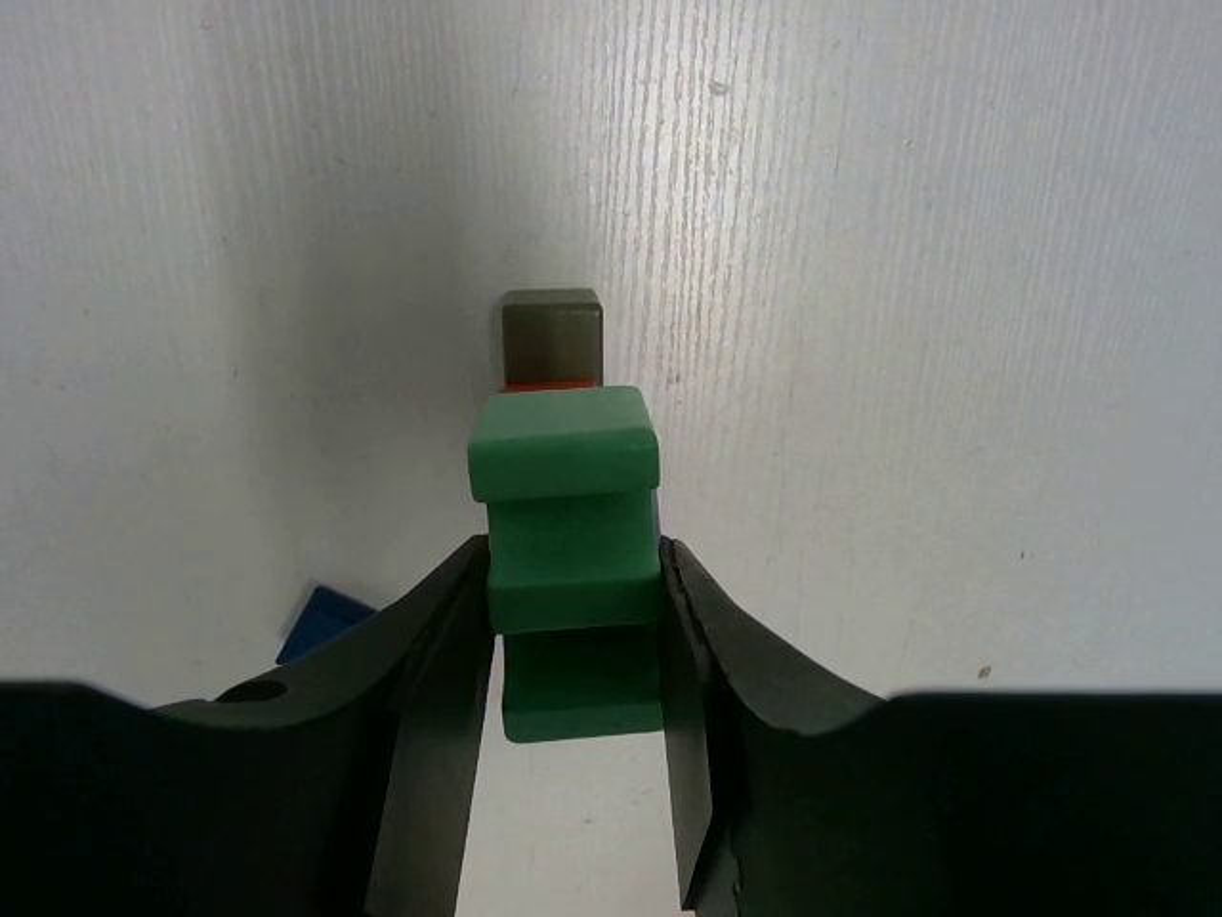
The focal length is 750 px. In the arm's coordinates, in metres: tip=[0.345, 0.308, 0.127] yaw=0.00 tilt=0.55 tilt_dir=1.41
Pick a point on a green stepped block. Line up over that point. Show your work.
Green stepped block: pixel (575, 682)
Spot straight below the gripper: (579, 553)
Gap right in the picture ≈ -0.002 m
Gap up in the picture ≈ -0.018 m
Picture right, in the arm's axes = (cos(yaw), sin(yaw)) = (cos(0.00), sin(0.00)) = (1.000, 0.000)
Picture up, in the arm's axes = (-sin(yaw), cos(yaw)) = (0.000, 1.000)
Move = gap right × picture right + gap up × picture up = -0.002 × (1.000, 0.000) + (-0.018) × (0.000, 1.000) = (-0.002, -0.018) m
Target = tip + move = (0.345, 0.308) + (-0.002, -0.018) = (0.343, 0.290) m
Distance to move = √((-0.002)² + (-0.018)²) = 0.018 m
Lined up already (within 0.02 m)? 0.018 < 0.02, so yes
